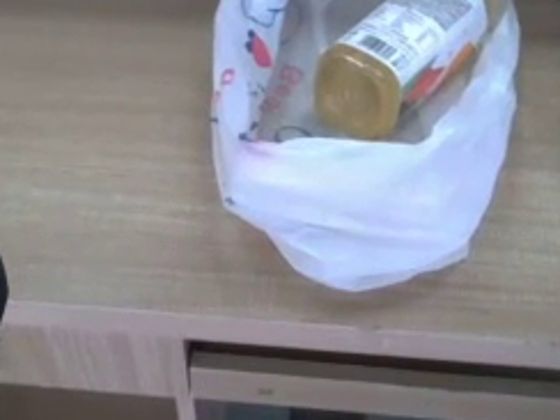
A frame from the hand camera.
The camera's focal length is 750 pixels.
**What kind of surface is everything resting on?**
It is a light brown surface with a wood-grain look.

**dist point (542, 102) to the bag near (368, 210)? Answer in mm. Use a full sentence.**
A straight line from point (542, 102) to the bag near (368, 210) would be 232 mm long.

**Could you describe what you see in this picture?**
A white plastic bag with colorful printed designs sits open on a wood-look surface, with a labeled yellowish-brown container lying inside it. Below the front edge of the surface there is an open compartment in the furniture, and part of something dark shows at the left edge of the view.

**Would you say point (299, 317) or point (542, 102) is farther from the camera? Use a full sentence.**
Of point (299, 317) and point (542, 102), the one sitting further away is point (542, 102).

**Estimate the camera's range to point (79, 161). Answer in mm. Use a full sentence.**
From the lens, point (79, 161) is about 520 mm away.

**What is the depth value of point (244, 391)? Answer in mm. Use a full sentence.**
Point (244, 391) has a depth from the camera of 557 mm.

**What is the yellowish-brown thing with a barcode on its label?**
It looks like a bottle or jar lying on its side.

